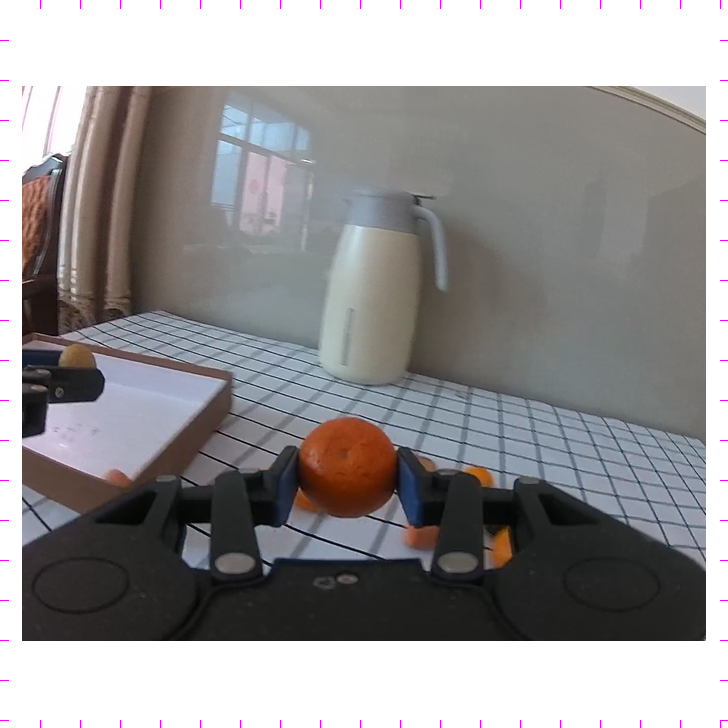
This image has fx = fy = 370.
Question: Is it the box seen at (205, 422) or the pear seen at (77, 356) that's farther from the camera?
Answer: The box.

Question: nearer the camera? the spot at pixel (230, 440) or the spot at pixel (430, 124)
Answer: The spot at pixel (230, 440).

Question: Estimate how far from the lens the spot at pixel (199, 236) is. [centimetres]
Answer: About 70.3 cm.

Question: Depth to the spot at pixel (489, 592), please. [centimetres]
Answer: About 5.1 cm.

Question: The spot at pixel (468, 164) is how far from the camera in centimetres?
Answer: About 52.7 cm.

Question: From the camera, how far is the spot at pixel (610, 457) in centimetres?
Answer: About 41.9 cm.

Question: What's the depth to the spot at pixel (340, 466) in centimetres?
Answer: About 12.8 cm.

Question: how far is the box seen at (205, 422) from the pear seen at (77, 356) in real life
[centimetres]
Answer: About 17.2 cm.

